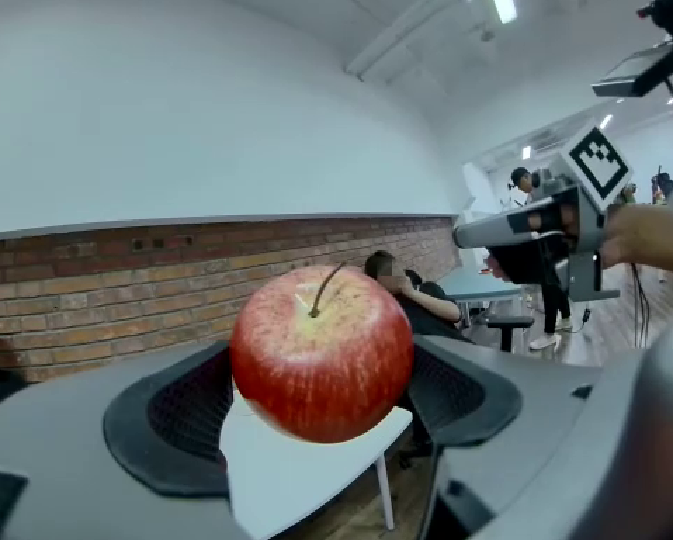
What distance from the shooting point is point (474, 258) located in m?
2.52

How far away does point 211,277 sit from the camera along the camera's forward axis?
74.5 cm

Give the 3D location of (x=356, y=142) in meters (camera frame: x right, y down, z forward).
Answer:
(0.141, -0.842, 1.253)

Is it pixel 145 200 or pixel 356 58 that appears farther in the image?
pixel 356 58

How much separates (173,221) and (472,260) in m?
3.04

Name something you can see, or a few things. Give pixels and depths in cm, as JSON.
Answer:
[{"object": "apple", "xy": [321, 355], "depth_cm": 6.4}]

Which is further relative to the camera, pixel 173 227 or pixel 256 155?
pixel 256 155

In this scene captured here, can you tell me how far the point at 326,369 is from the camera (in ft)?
0.21

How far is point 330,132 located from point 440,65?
233.4 centimetres

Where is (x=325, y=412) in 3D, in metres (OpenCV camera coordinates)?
(-0.003, 0.046, 0.062)

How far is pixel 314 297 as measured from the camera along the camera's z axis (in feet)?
0.25

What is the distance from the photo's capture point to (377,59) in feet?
4.29

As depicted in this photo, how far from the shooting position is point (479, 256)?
2.50m

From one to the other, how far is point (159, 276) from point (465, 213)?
3206 millimetres

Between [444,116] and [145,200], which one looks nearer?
[145,200]

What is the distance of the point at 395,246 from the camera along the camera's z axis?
161.1cm

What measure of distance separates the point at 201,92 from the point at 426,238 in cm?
209.1

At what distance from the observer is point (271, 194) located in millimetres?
806
